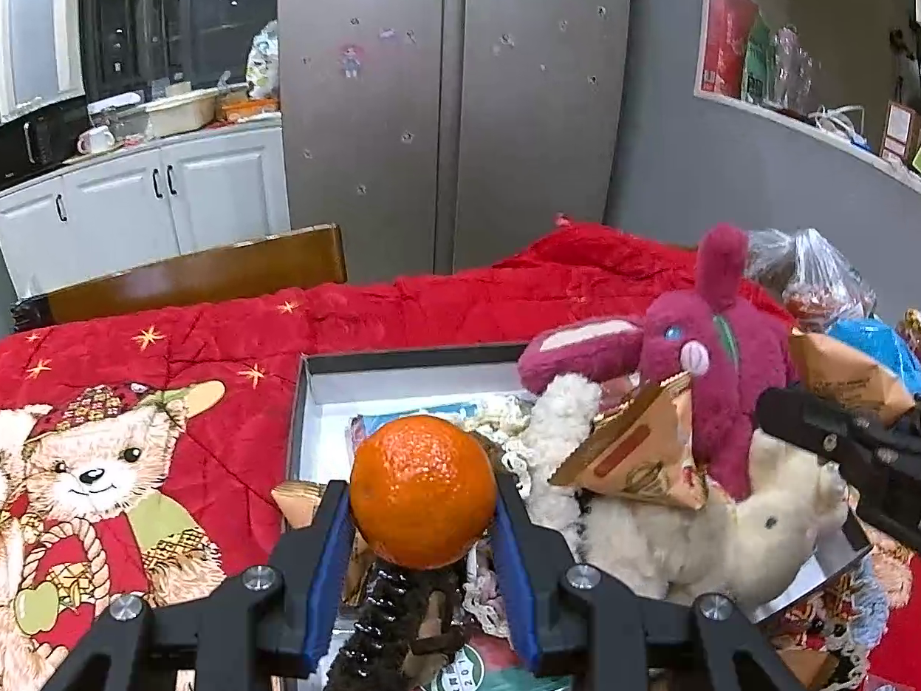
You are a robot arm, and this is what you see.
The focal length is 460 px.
Q1. For a robot that picked up the bright red quilted cover at pixel (120, 403), which way would it carry it to reach the orange at pixel (423, 480), left or right in the frame?
A1. Right.

Q2. To get to the box at pixel (357, 383), must the bright red quilted cover at pixel (120, 403) move right or left in the picture?
A2. Right.

Q3. With respect to the camera, is the orange at pixel (423, 480) moved farther or closer when it's brought to the box at pixel (357, 383)?
A3. Farther.

Q4. Okay, so there's the orange at pixel (423, 480). Is the bright red quilted cover at pixel (120, 403) closer to the camera than that, or farther?
A4. Farther.

Q5. Is the orange at pixel (423, 480) less than 6.9 cm wide from edge to edge? Reply YES or NO.
A5. YES.

